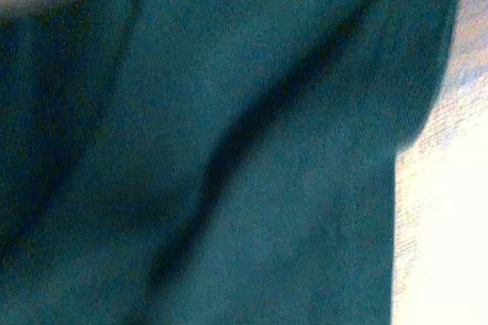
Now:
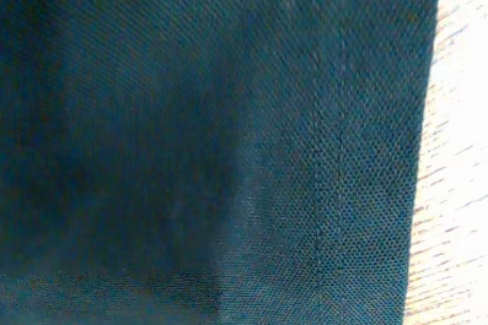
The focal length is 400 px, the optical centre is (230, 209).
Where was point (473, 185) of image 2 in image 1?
[421, 310]
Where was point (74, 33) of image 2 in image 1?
[221, 219]
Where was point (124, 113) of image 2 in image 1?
[239, 258]
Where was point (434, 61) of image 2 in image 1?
[395, 248]
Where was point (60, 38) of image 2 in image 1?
[214, 220]
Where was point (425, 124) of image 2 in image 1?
[393, 277]
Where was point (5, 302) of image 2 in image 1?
out of view
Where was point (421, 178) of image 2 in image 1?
[393, 304]
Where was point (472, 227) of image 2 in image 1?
out of view
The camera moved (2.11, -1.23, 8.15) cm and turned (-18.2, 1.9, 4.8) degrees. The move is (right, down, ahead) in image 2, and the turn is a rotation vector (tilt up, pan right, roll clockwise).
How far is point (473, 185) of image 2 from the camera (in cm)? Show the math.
Same point in image 1: (421, 310)
Lens distortion: small
Corrected for the turn = (421, 310) rotated by (18.2, -1.9, -4.8) degrees = (403, 165)
Shift in x = 403 - 473 = -70 px
Pixels from centre = 403 - 230 = 173 px
Depth = (focal length · move right - pixels from centre · move ahead) / shift = (400 · 2.11 - 173 · 8.15) / (-70) = (844 - 1409.95) / (-70) = -565.95 / (-70) = 8.1 cm
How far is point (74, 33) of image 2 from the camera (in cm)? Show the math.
Same point in image 1: (221, 219)
Lens distortion: small
Corrected for the turn = (221, 219) rotated by (18.2, -1.9, -4.8) degrees = (202, 90)
Shift in x = 202 - 74 = 128 px
Pixels from centre = 202 - 230 = -28 px
Depth = (focal length · move right - pixels from centre · move ahead) / shift = (400 · 2.11 - (-28) · 8.15) / 128 = (844 - (-228.2)) / 128 = 1072.2 / 128 = 8.4 cm
